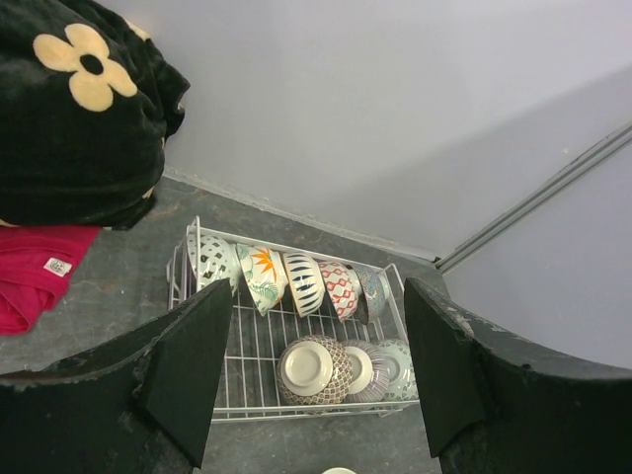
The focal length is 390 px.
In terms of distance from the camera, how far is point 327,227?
0.926 metres

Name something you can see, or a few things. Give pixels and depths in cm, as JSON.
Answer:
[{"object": "rack", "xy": [247, 364], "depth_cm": 60.9}]

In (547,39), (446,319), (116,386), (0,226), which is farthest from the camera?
(547,39)

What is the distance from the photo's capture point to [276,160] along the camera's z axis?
0.759 meters

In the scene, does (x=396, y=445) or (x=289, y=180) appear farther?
(x=289, y=180)

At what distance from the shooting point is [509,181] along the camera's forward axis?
922mm

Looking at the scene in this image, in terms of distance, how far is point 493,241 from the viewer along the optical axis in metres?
1.059

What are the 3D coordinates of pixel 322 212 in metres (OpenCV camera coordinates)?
(0.001, -0.055, 0.897)

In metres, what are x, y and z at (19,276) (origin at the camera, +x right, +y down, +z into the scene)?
(-0.378, 0.049, 0.476)

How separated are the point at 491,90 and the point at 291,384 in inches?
24.37

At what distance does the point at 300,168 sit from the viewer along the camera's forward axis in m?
0.783

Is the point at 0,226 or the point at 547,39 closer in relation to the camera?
the point at 0,226

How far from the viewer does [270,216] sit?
844 mm

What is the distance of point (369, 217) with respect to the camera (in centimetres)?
94.0

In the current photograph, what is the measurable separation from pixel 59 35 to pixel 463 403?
0.570 meters

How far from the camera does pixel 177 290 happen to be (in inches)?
23.01

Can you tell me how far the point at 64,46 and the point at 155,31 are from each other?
0.476 feet

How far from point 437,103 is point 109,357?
737 mm
